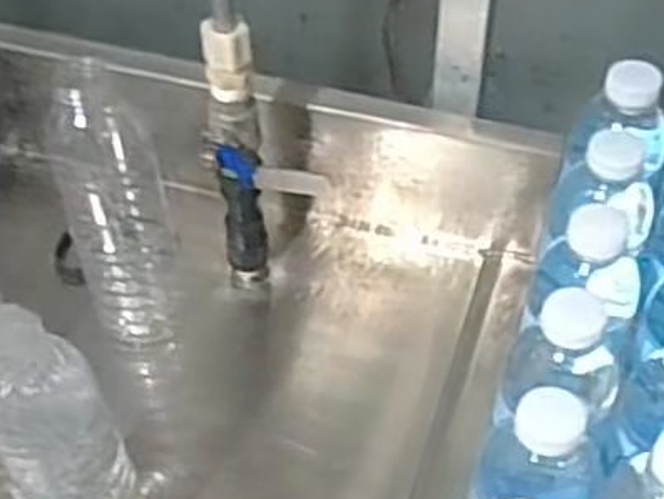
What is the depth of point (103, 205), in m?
0.597
